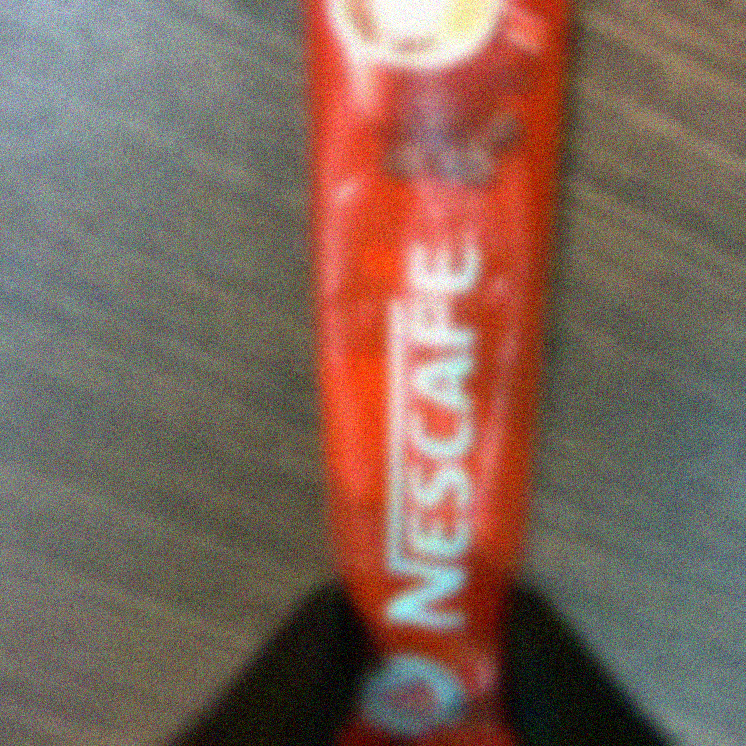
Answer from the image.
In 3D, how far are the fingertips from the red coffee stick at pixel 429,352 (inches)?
1.6

